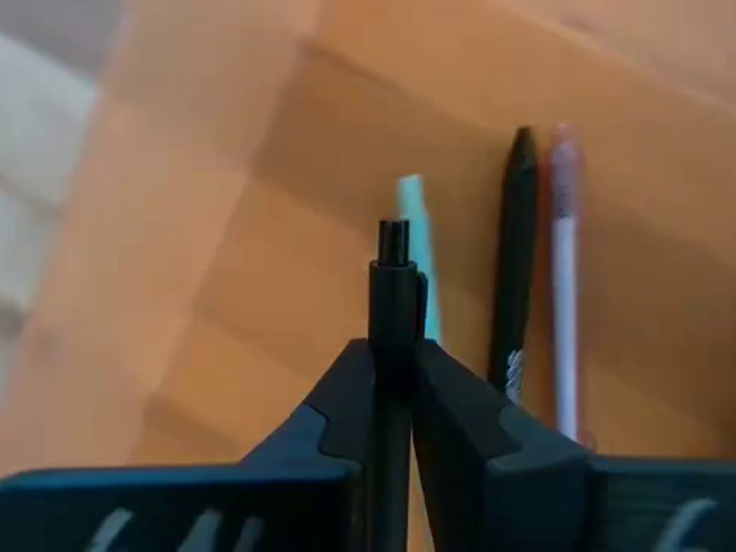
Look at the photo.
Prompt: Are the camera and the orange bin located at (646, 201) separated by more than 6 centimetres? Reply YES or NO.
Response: YES

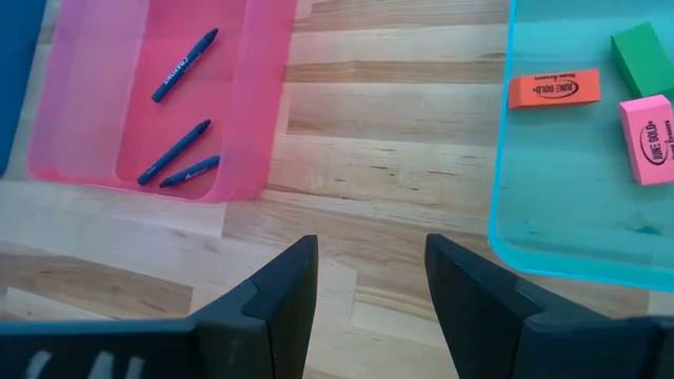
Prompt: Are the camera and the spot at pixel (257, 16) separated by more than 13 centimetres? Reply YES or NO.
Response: YES

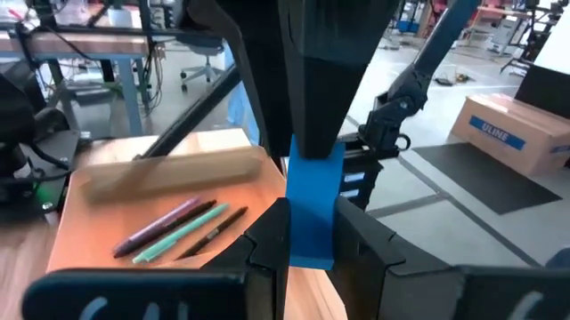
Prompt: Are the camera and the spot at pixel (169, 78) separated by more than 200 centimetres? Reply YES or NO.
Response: YES

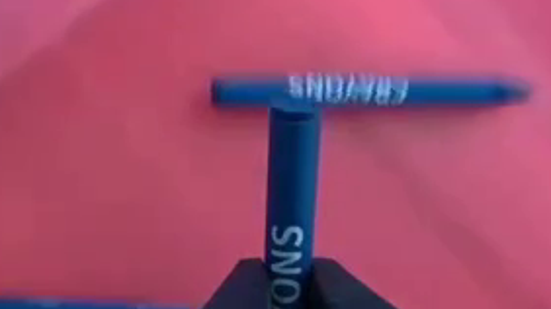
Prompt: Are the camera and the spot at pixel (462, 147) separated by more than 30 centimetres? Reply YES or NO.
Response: NO

